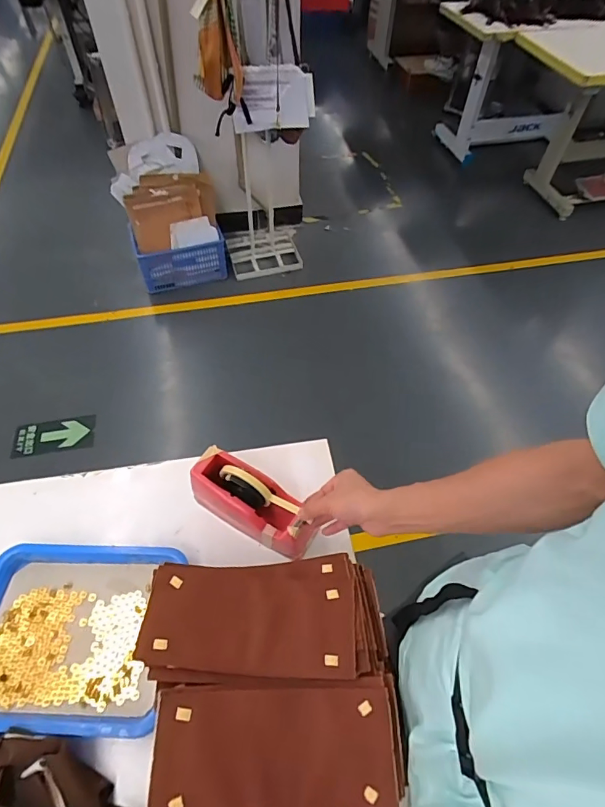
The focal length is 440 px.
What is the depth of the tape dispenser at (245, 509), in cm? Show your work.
Opposite edges: (192, 467), (311, 542)
True size ≈ 21.2 cm
Size in the image = √((311 - 192)² + (542 - 467)²) = 141 px
Depth = focal length × true size / size in the image = 440 × 21.2 / 141 = 66.2 cm
